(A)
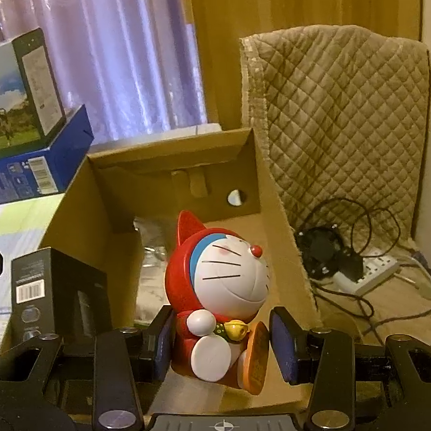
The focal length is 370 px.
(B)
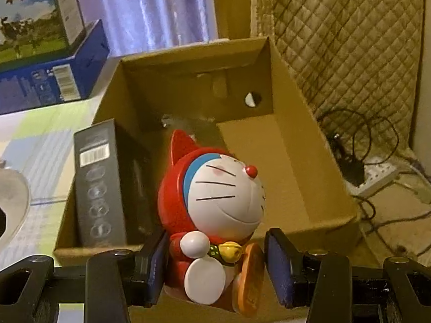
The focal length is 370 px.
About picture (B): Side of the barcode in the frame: left.
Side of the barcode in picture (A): left.
